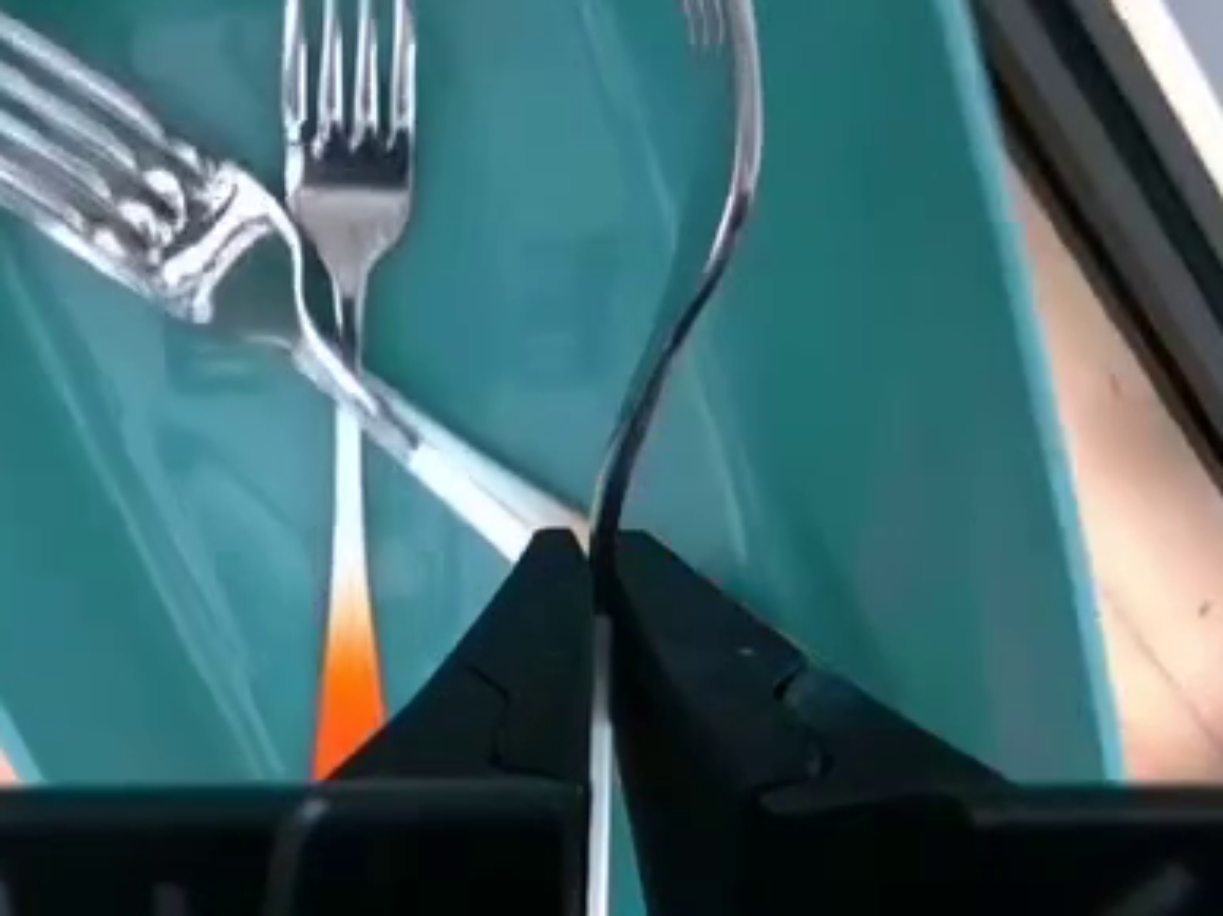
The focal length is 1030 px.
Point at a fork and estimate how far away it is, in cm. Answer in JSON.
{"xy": [52, 144], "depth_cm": 16.1}
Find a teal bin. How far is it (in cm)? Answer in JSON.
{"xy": [87, 451], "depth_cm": 18.0}
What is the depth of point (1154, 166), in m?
0.192
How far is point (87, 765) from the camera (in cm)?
16.0
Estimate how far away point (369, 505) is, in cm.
19.3
